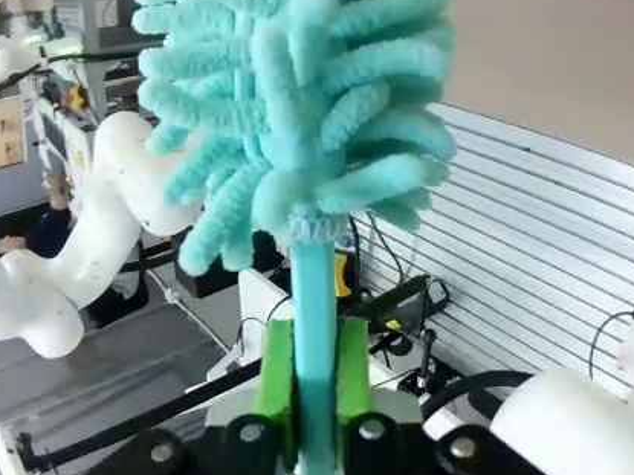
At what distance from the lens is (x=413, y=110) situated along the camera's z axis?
107mm

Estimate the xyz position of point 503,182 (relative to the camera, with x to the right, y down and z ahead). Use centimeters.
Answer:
(26.6, -7.7, 75.4)

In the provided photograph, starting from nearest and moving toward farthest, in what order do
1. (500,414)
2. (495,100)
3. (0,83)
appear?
(500,414) < (495,100) < (0,83)

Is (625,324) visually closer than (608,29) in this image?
No

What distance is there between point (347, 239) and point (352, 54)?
966 millimetres

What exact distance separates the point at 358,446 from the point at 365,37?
0.08 m

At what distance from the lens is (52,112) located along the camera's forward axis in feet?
8.39

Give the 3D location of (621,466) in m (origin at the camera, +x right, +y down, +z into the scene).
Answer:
(0.208, 0.160, 0.317)

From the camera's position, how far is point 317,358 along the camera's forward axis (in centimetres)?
12.1

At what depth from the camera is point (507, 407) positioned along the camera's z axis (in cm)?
39.7

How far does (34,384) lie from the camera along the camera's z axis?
382.0 centimetres

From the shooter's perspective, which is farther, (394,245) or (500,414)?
(394,245)

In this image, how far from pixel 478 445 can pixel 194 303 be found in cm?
407.0

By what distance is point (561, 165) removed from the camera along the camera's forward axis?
0.67 m

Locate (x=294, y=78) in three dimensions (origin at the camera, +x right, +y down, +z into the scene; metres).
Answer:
(-0.004, -0.029, 0.098)

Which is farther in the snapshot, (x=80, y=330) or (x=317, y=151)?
(x=80, y=330)

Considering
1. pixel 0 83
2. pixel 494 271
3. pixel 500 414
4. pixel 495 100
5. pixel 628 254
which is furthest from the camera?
pixel 0 83

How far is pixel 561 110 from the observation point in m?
0.51

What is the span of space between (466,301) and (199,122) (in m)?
0.83

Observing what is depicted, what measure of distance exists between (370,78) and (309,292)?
46 mm

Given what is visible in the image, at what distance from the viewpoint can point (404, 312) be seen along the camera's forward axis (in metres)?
0.97

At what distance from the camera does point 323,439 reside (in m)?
0.12
